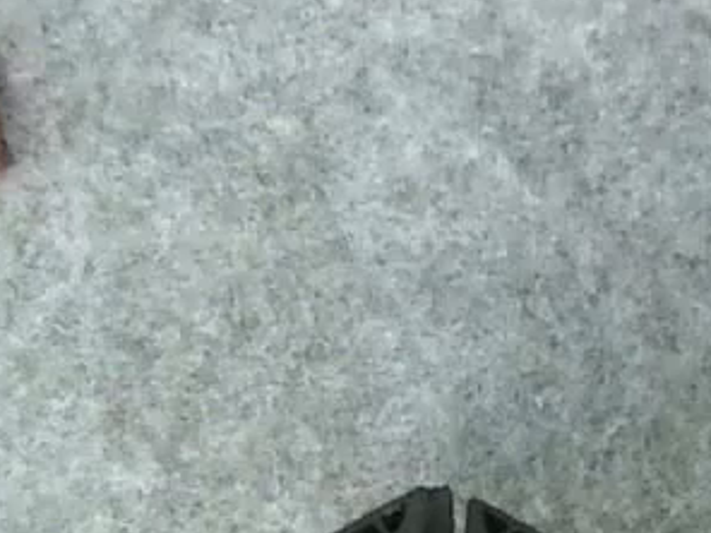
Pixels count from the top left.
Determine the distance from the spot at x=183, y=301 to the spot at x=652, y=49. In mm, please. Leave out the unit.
71
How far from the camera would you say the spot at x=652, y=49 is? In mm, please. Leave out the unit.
143
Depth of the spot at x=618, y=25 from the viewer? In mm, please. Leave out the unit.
144
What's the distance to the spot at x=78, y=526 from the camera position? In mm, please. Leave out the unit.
149
